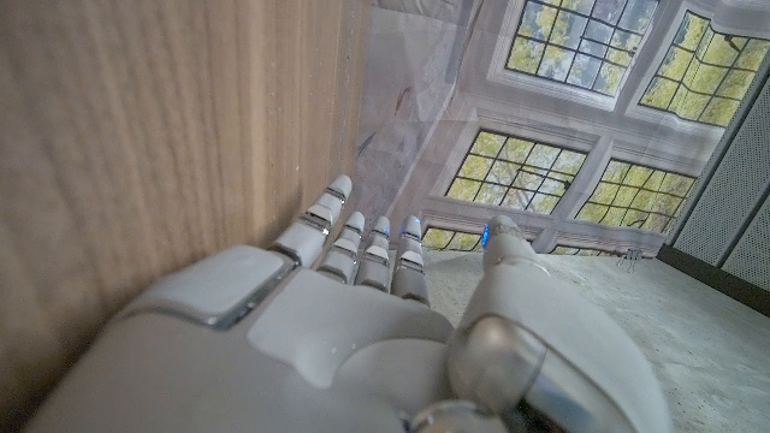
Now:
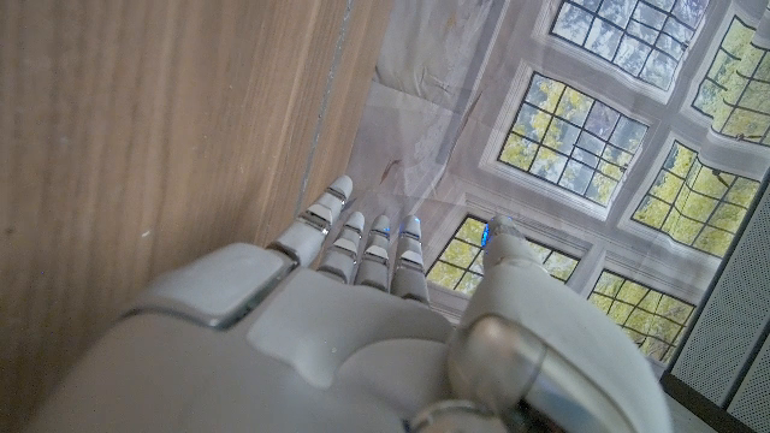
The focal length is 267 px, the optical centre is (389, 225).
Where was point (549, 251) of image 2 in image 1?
[559, 150]
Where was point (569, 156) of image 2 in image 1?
[576, 51]
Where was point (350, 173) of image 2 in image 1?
[365, 109]
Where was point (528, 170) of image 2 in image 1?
[536, 72]
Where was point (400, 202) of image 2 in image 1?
[416, 129]
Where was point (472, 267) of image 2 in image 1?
[488, 178]
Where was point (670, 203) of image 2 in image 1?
[678, 81]
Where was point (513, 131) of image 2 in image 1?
[519, 34]
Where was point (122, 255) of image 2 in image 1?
[291, 184]
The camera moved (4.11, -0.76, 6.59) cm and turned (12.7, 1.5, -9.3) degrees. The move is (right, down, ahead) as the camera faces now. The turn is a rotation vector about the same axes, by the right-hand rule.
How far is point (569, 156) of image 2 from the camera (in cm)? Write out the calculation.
Match in image 1: (576, 51)
Lens distortion: small, but non-square pixels can throw off triangulation
Depth ≈ 53.6 cm
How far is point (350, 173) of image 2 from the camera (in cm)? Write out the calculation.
Match in image 1: (365, 109)
Lens distortion: small, but non-square pixels can throw off triangulation
Depth ≈ 54.9 cm
